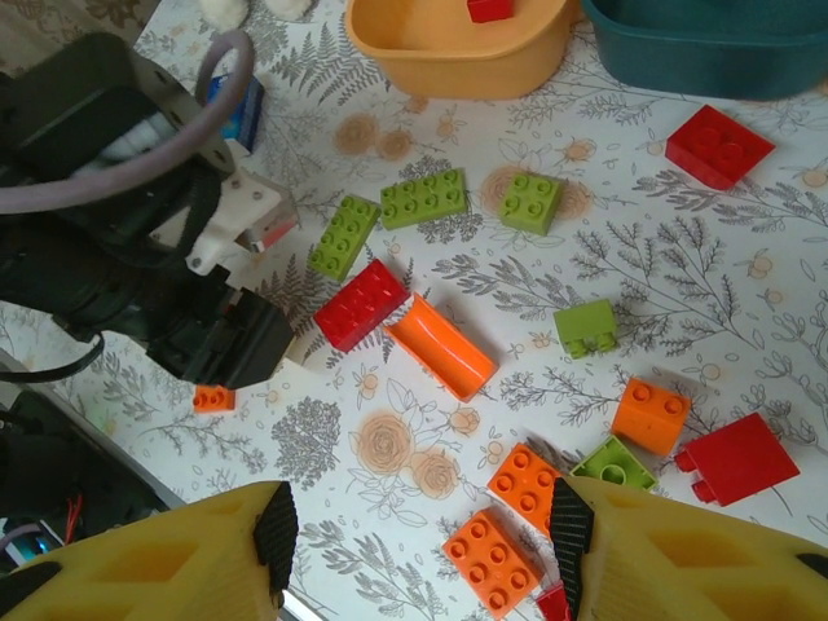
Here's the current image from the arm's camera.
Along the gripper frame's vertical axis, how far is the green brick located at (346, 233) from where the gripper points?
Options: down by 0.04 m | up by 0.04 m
down by 0.04 m
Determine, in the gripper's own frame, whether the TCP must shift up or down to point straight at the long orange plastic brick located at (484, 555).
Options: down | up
down
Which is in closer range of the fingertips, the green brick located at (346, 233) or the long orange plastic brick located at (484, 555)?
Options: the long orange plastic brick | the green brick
the long orange plastic brick
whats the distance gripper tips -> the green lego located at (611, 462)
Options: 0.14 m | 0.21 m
0.21 m
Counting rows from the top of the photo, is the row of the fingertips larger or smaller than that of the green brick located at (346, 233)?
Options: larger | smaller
larger
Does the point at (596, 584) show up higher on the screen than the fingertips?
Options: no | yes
no
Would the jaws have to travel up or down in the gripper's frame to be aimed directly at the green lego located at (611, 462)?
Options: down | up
down
